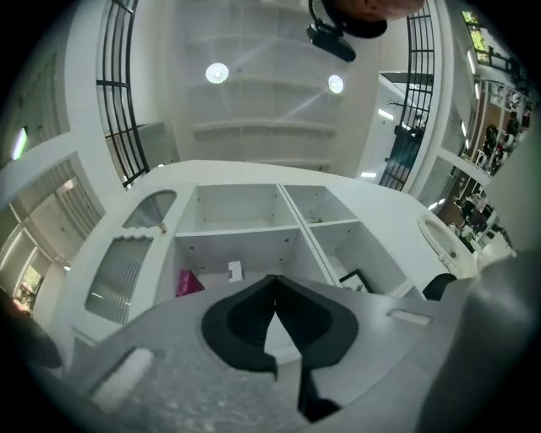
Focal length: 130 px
**closest to cam between the book at pixel [234, 271] and the point at [260, 111]? Tell me briefly.**
The book at pixel [234, 271] is the nearer one.

**What's the depth to the point at [204, 145]? Tell me briefly.**
3.21 m from the camera.

**Distance of the point at [257, 102] from the lens? Tell me briefly.**
Roughly 2.80 m.

**How distant is the point at [257, 102] from the point at [217, 100]? Tell me briefly.**
It's about 1.06 m.

**Would you say the point at [316, 149] sits under 3 m away from the camera?**
no

